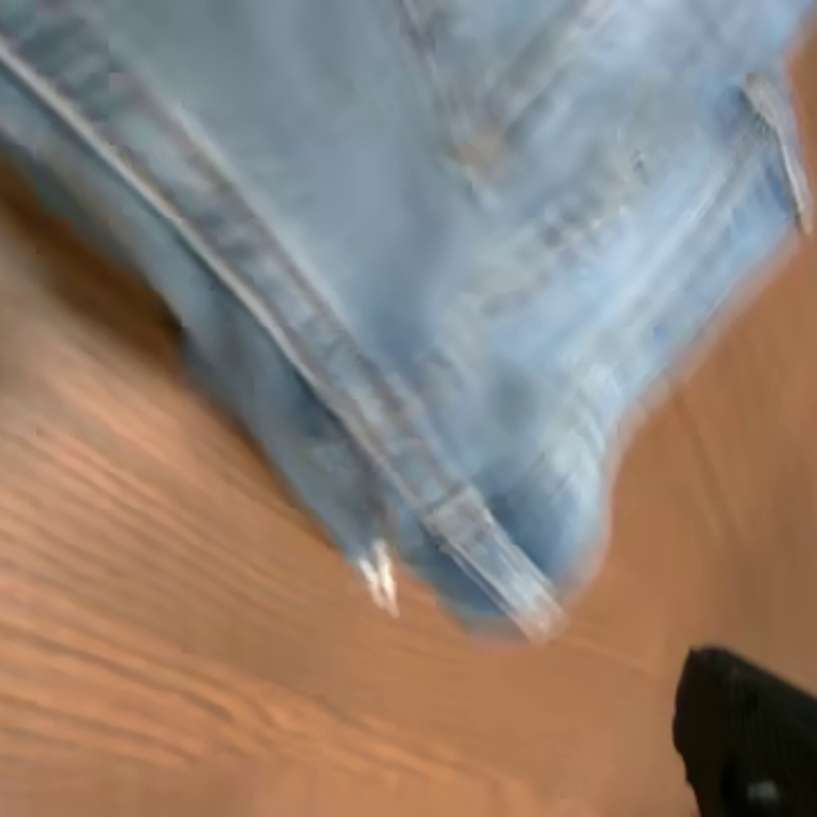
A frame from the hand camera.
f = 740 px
**to point at the jeans at (464, 271) how must the gripper move in left right and up down
Use inches.**
right by 1.1 / up by 1.3

**how far do the fingers have to go forward to get to the jeans at (464, 271)
Use inches.**
2.8

